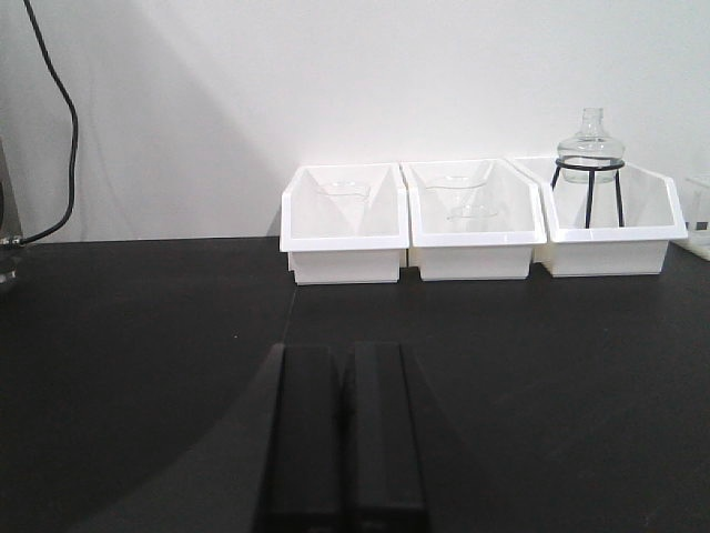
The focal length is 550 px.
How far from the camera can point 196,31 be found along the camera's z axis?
0.778 meters

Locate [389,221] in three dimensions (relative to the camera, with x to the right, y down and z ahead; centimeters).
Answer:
(5.8, -2.6, 68.6)

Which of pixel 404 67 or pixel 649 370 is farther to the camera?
pixel 404 67

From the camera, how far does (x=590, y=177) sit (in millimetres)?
668

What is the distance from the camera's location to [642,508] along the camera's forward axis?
0.328 metres

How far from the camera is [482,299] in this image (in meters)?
0.607

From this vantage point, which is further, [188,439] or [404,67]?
[404,67]

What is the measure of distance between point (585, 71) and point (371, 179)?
338mm

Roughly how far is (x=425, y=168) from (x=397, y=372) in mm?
738

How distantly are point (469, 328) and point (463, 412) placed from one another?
0.452 ft

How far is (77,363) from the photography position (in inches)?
20.54

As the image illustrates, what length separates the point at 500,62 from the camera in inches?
30.81

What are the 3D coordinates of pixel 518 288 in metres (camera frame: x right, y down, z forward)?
(0.200, 0.052, 0.630)

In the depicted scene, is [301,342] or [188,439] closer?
[188,439]

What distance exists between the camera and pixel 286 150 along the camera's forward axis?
835 mm

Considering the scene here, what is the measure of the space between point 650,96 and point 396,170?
1.243 ft

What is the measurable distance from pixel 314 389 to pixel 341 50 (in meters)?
0.746

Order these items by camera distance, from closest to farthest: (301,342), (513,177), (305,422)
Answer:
1. (305,422)
2. (301,342)
3. (513,177)

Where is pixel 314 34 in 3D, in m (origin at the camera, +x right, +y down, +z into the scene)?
(-0.041, -0.292, 0.775)

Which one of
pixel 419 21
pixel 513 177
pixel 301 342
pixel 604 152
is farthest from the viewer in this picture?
pixel 419 21

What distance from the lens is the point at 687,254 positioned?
69.6 centimetres

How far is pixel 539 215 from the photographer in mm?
639

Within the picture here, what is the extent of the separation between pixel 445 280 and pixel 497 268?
6.4cm
